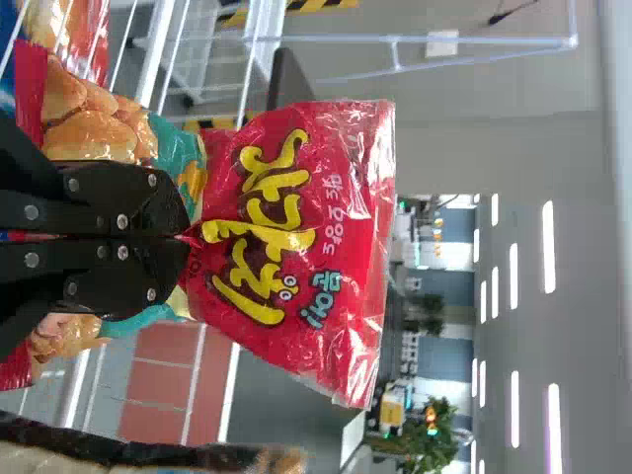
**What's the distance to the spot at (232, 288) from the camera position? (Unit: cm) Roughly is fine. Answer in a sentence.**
In this image, the depth of the spot at (232, 288) is roughly 16 cm.

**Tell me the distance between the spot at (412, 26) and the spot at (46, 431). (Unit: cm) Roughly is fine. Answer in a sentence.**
Measured in 3D, the distance from the spot at (412, 26) to the spot at (46, 431) is 182 cm.

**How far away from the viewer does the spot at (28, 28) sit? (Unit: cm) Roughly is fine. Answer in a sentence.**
From the viewpoint of this photo, the spot at (28, 28) is 25 cm away.

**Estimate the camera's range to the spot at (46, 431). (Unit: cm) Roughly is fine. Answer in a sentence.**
The camera is separated from the spot at (46, 431) by 19 cm.

